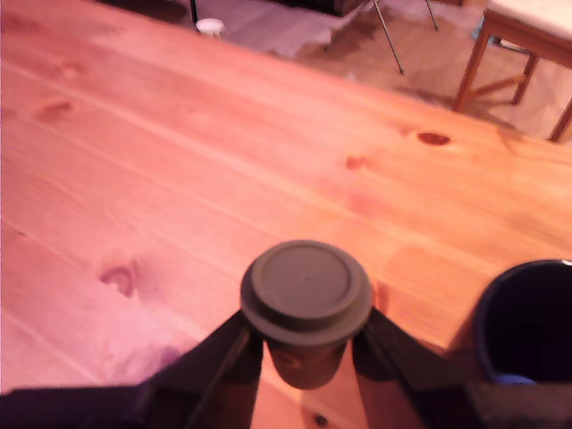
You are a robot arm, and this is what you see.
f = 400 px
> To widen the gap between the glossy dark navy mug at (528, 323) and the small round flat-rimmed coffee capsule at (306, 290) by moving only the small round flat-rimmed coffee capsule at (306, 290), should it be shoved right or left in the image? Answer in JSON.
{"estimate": "left"}
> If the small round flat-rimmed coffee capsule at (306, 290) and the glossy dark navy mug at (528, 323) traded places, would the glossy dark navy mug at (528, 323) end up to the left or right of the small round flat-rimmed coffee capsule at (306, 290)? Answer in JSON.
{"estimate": "left"}
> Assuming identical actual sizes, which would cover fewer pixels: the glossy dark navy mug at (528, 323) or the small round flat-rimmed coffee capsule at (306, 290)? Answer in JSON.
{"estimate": "the glossy dark navy mug"}
